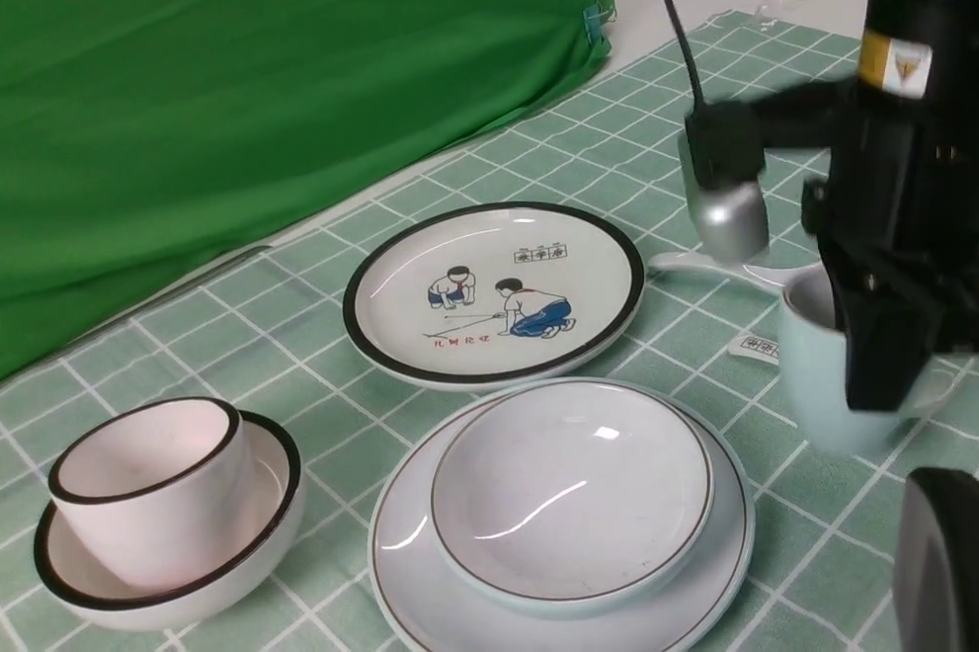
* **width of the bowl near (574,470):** 0.124 m
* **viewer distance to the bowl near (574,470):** 0.446 m
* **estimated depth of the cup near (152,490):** 0.354 m
